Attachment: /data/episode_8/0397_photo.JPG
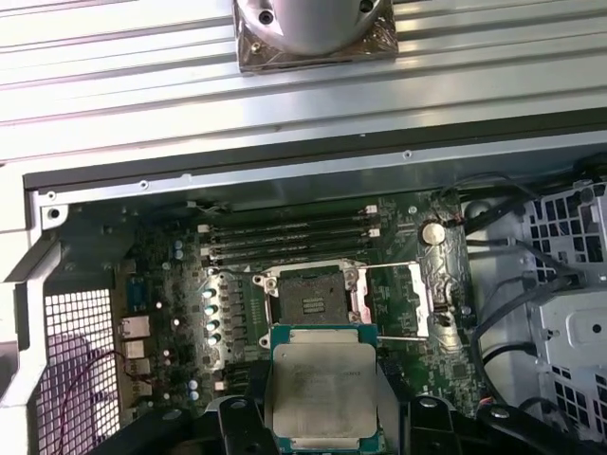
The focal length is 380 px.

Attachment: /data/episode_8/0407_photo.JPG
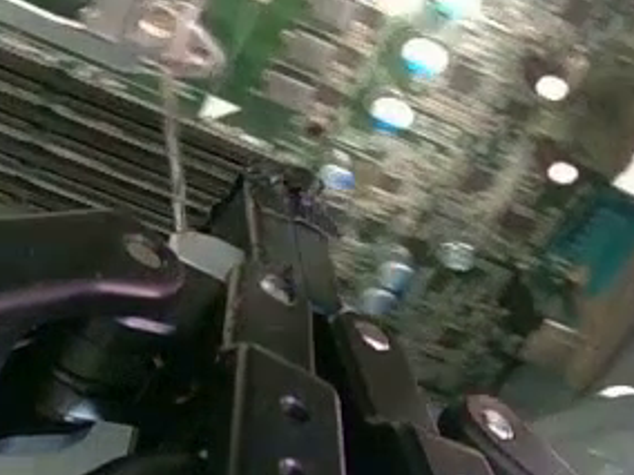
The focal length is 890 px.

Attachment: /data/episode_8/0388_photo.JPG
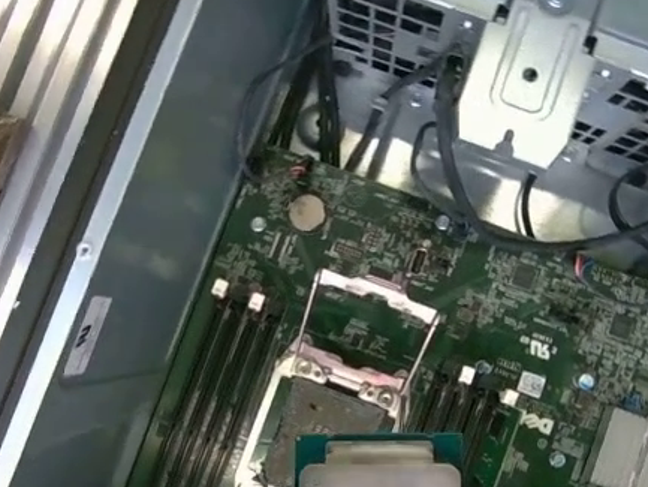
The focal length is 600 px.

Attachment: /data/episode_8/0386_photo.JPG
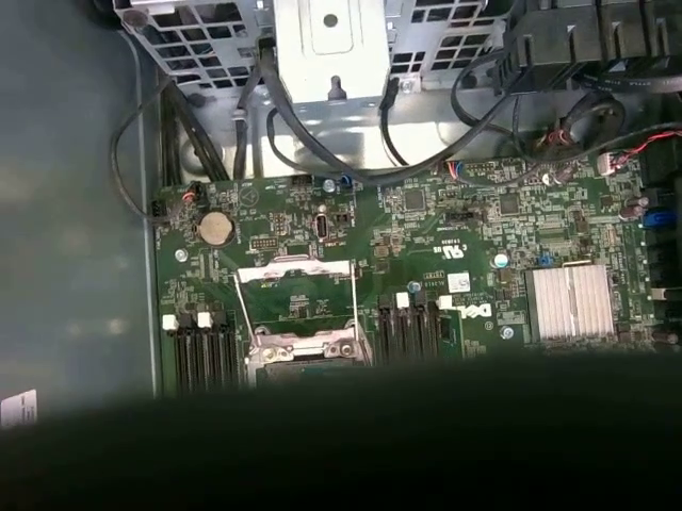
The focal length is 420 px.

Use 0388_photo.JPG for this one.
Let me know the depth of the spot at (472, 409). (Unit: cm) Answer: 30.3
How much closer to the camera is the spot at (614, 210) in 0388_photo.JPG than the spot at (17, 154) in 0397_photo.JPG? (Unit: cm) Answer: 6.9
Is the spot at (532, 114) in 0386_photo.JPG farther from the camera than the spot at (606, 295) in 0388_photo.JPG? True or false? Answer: False.
